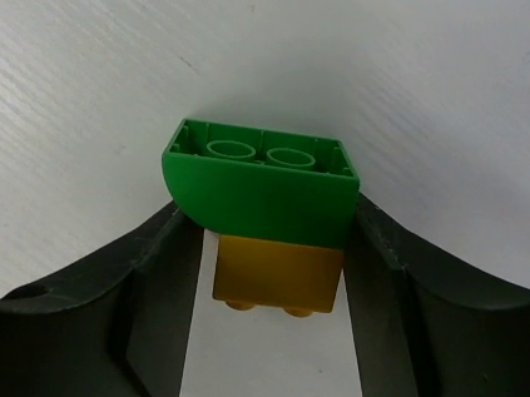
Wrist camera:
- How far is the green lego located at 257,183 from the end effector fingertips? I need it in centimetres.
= 3.5
